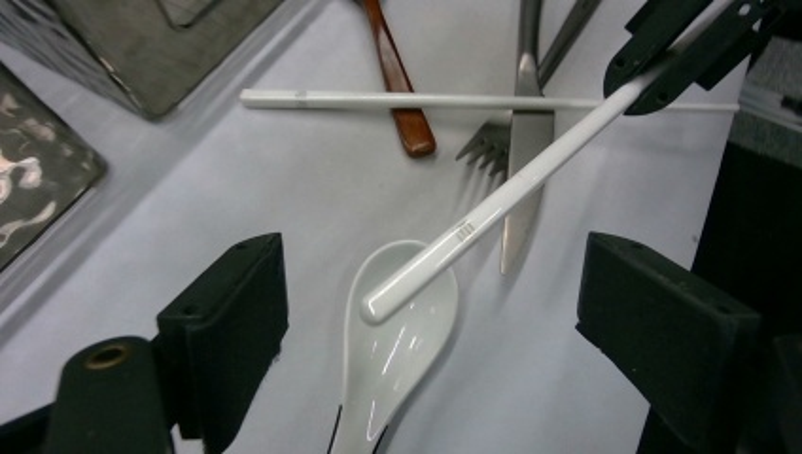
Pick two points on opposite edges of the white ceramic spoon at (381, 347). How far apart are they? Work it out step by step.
Real span: about 3.6 cm
Endpoints: (344, 343), (436, 354)
Span in the image = sqrt((436 - 344)^2 + (354 - 343)^2) = 93 px
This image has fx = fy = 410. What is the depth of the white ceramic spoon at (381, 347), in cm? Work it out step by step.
Depth = focal length * real span / span in the image = 410 * 3.6 / 93 = 15.9 cm
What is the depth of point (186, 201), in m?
0.193
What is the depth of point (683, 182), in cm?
20.5
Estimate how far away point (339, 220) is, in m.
0.191
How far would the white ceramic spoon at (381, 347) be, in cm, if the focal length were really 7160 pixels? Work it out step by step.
Depth = focal length * real span / span in the image = 7160 * 3.6 / 93 = 277.2 cm
